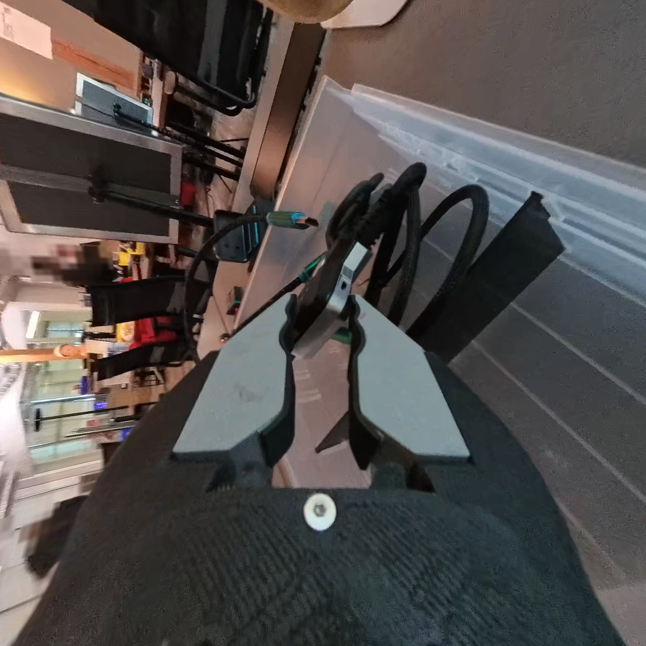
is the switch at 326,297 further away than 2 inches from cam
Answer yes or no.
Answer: Yes.
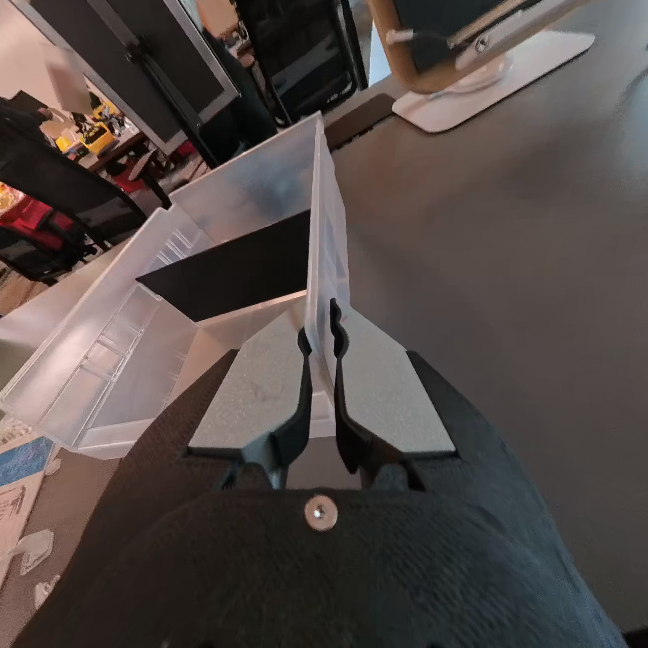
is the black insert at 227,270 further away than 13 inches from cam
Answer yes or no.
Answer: No.
